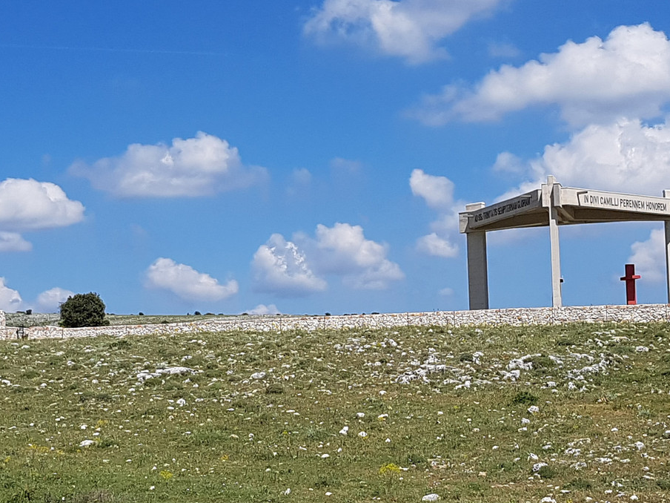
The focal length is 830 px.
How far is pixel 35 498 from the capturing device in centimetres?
1662

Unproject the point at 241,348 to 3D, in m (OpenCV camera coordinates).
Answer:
(-4.02, 4.18, 36.18)

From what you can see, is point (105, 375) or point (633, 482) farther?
point (105, 375)

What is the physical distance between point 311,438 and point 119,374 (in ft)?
39.9

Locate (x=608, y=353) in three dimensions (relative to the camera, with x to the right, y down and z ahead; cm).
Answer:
(1032, 385, 3124)

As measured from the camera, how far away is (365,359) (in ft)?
108

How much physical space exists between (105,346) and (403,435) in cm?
2013

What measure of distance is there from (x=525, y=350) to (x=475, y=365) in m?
2.77

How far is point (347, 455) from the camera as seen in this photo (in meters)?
20.9

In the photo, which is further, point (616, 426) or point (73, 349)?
point (73, 349)

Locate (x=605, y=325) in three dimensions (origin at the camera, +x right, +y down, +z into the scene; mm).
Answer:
(12085, 3293, 36896)

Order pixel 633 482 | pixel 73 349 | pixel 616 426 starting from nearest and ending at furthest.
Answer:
pixel 633 482 < pixel 616 426 < pixel 73 349

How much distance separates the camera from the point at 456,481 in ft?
60.4

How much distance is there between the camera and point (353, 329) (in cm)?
3971

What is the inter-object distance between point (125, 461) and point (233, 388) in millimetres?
8949

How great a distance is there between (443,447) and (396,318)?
65.1 feet

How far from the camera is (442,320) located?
40805mm

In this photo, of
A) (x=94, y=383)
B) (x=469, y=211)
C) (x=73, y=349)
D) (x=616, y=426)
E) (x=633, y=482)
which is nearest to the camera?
(x=633, y=482)

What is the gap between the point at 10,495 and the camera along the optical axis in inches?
668

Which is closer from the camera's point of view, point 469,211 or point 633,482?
point 633,482

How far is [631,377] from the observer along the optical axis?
92.4ft

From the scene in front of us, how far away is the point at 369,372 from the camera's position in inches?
1224

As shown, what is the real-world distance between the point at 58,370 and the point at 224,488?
58.1ft
